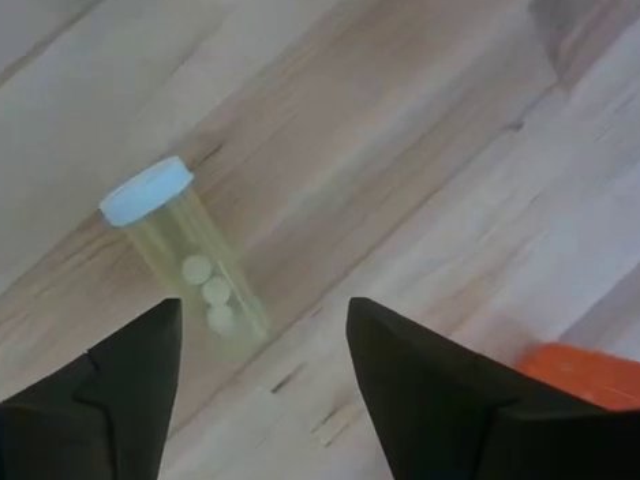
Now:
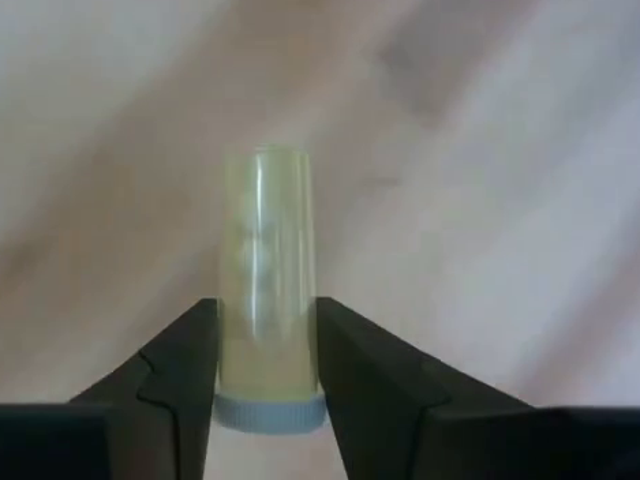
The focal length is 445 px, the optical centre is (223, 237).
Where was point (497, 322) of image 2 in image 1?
[568, 261]
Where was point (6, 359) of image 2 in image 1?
[185, 227]
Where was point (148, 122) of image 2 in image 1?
[331, 35]
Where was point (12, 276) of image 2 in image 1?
[201, 155]
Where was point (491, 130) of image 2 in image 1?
[603, 90]
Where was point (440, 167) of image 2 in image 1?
[553, 117]
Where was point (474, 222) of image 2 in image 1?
[569, 171]
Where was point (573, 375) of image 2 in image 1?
[616, 316]
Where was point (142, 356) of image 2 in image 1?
on the gripper
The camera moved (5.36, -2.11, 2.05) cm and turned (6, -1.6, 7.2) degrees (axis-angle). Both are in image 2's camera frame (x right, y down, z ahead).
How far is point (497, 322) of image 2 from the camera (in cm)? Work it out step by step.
In image 1: (568, 261)
Lens distortion: small
Without the rotation = (568, 261) rotated by (-6, 1.6, -7.2) degrees = (594, 263)
Disparity in x = 594 - 497 = 97 px
Pixels from centre = 594 - 223 = 371 px
Depth = (focal length · move right - pixels from centre · move ahead) / disparity = (445 · 5.36 - 371 · 2.05) / 97 = (2385.2 - 760.55) / 97 = 1624.65 / 97 = 16.7 cm
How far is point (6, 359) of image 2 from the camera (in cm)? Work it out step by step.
In image 1: (185, 227)
Lens distortion: small
Without the rotation = (185, 227) rotated by (-6, 1.6, -7.2) degrees = (199, 278)
Disparity in x = 199 - 6 = 193 px
Pixels from centre = 199 - 223 = -24 px
Depth = (focal length · move right - pixels from centre · move ahead) / disparity = (445 · 5.36 - (-24) · 2.05) / 193 = (2385.2 - (-49.2)) / 193 = 2434.4 / 193 = 12.6 cm
